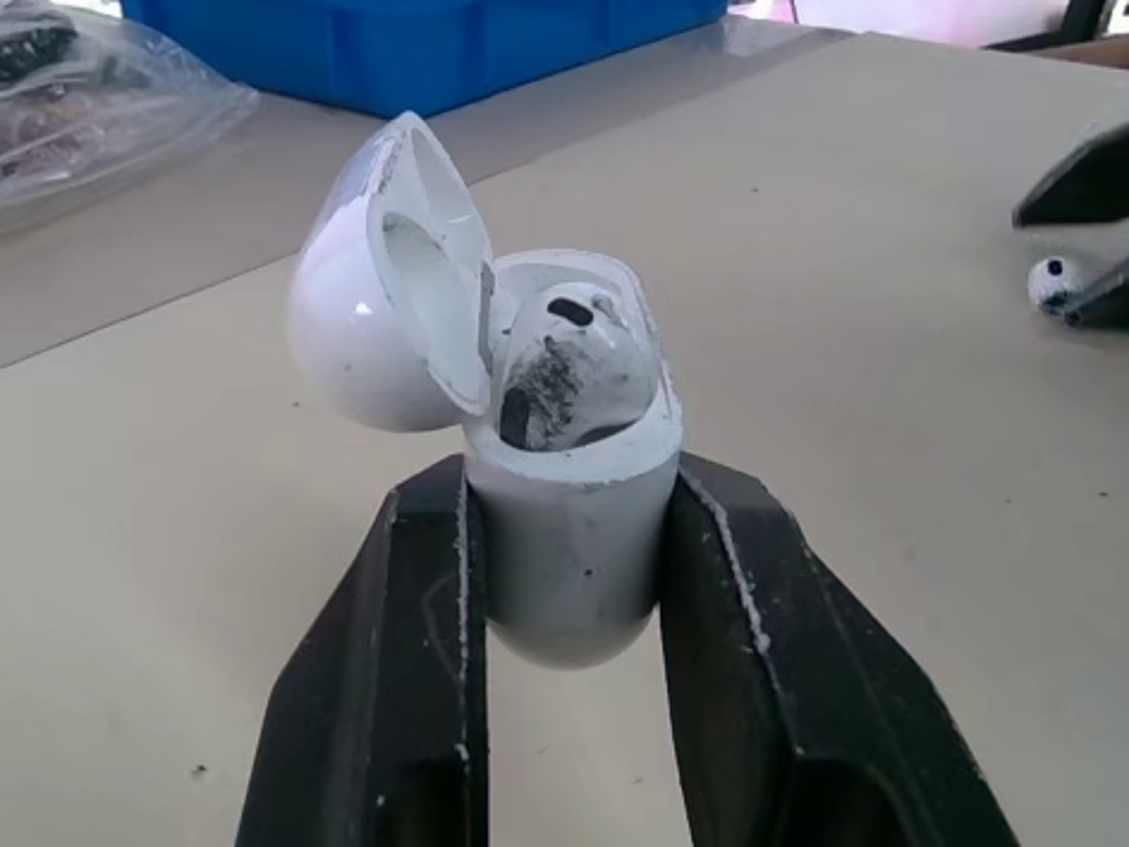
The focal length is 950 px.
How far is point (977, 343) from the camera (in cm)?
25.2
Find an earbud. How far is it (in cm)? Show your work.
Pixel: (577, 372)
Opposite edges: (503, 367), (658, 367)
Apparent size = 658 - 503 = 155 px
Real size: about 1.4 cm
Depth = focal length * real size / apparent size = 950 * 1.4 / 155 = 8.6 cm
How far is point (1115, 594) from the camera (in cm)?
17.3
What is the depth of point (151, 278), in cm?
28.6
